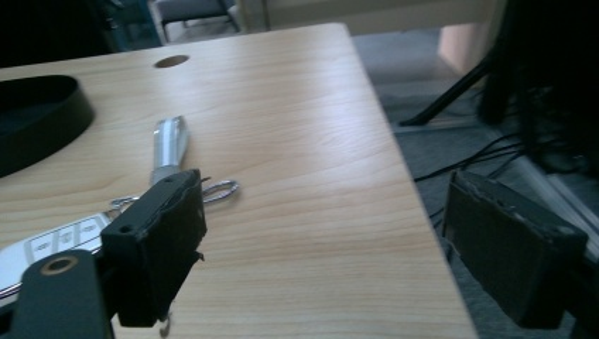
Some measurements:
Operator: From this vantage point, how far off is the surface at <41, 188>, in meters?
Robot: 0.226 m
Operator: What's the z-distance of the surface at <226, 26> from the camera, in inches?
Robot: 98.3 in
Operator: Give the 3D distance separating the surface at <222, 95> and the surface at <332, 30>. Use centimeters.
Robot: 22.4 cm
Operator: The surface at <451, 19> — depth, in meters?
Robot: 1.427 m
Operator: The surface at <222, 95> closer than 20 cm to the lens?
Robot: No
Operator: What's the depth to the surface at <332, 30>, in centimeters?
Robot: 44.9 cm
